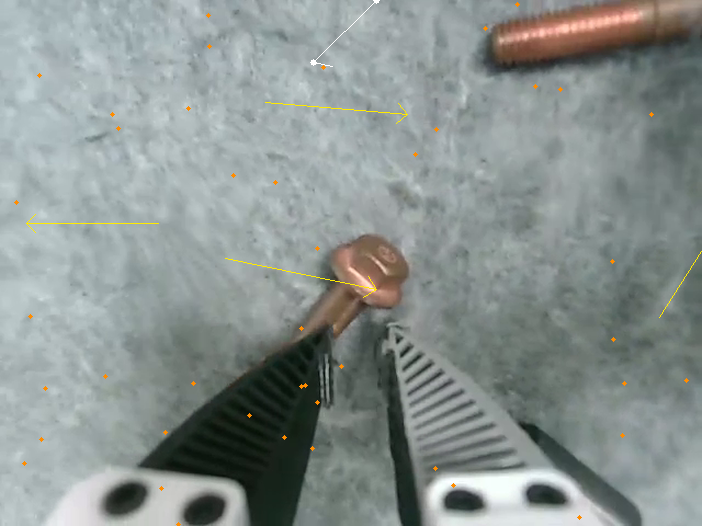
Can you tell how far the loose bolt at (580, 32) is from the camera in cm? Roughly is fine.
Approx. 9 centimeters.

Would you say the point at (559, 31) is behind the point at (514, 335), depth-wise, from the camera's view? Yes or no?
No.

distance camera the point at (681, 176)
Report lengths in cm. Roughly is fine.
Approx. 10 centimeters.

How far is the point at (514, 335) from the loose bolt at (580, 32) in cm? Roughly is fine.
Approx. 7 centimeters.

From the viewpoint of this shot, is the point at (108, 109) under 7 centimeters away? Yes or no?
No.

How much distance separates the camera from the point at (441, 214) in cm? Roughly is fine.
Approx. 12 centimeters.

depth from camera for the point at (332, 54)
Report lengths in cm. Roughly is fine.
Approx. 11 centimeters.

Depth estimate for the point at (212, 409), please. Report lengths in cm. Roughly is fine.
Approx. 9 centimeters.

